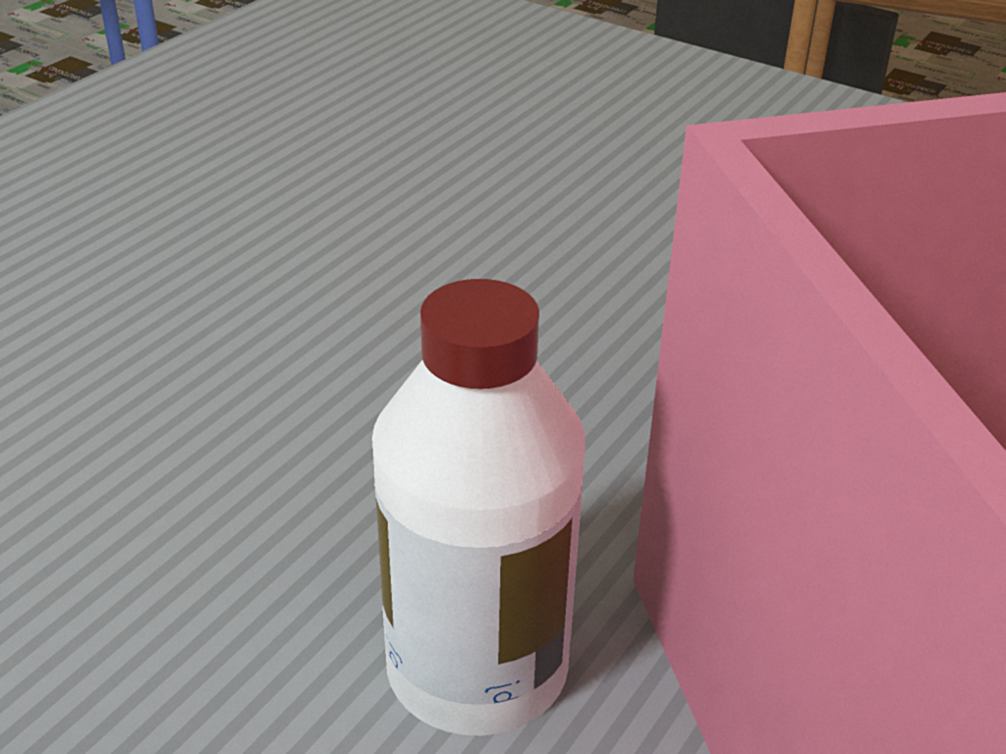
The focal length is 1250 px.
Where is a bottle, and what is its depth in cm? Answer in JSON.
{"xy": [477, 516], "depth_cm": 31.9}
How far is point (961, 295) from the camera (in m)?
0.368
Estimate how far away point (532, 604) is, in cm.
34.6
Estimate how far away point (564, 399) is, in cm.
34.0
